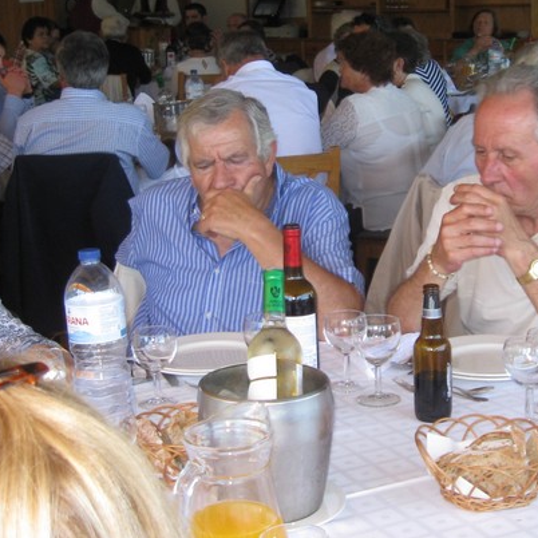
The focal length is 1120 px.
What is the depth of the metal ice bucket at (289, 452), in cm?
158.9
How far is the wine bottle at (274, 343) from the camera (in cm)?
170.7
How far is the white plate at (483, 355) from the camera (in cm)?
233.6
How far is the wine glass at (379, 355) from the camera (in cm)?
210.7
